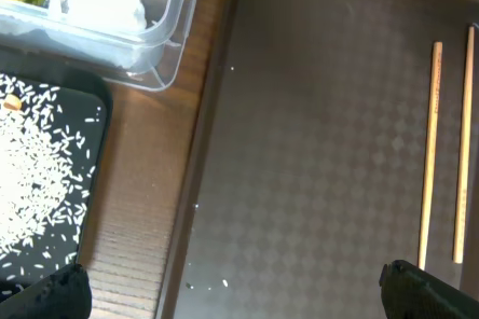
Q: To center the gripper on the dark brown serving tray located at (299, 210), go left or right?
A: Right.
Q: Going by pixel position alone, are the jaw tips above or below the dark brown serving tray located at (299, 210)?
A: Below.
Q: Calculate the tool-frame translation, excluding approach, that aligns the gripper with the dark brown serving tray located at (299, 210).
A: Right 59 millimeters and down 110 millimeters.
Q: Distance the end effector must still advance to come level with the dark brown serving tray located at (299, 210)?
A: About 192 millimeters.
